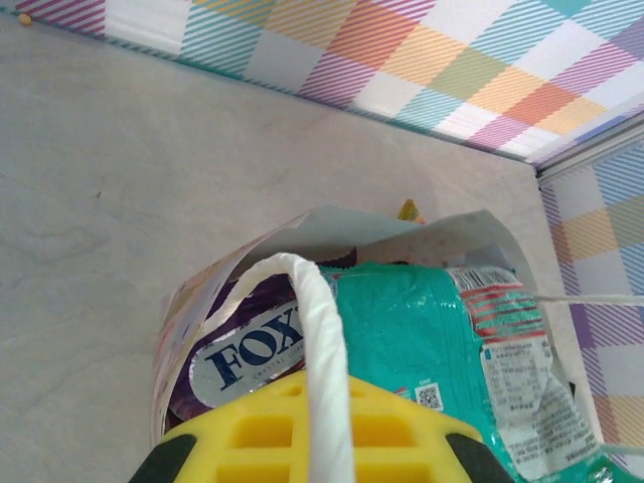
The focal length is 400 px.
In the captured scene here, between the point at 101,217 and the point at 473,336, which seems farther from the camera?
the point at 101,217

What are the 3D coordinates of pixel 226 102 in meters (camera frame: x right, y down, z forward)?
(-0.119, -0.188, 0.526)

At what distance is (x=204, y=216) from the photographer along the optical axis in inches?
18.20

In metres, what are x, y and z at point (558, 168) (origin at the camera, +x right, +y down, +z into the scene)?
(0.521, -0.160, 0.841)

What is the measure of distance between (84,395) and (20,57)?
360 millimetres

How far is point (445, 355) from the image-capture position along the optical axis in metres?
0.18

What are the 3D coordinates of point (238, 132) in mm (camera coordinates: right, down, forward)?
(-102, -146, 520)

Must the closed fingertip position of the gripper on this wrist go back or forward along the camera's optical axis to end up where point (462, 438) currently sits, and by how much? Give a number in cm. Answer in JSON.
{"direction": "back", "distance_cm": 3.1}

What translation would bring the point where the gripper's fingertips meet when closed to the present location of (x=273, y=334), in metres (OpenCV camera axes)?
(-0.021, 0.008, 0.094)

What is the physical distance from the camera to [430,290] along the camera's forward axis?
0.18 meters

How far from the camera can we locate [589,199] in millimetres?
805

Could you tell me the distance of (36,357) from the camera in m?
0.35

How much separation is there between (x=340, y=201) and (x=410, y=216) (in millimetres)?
100

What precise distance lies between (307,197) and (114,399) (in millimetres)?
323

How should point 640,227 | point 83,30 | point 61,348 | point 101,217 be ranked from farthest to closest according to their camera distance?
1. point 640,227
2. point 83,30
3. point 101,217
4. point 61,348

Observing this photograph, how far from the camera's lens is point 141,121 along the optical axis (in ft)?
1.51

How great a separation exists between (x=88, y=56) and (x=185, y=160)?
16.1 cm

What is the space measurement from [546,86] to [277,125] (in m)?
0.44

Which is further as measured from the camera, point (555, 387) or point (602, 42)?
point (602, 42)

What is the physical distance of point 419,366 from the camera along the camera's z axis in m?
0.18

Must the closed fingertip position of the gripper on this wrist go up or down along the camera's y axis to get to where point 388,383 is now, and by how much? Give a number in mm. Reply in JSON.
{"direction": "down", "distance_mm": 26}

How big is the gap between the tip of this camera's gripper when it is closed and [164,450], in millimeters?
41

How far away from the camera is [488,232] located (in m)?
0.22

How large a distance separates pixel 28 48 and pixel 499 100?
65.9 centimetres

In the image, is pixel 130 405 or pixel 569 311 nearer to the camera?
pixel 130 405

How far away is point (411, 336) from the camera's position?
7.01 inches

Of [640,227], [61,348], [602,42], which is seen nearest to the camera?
[61,348]
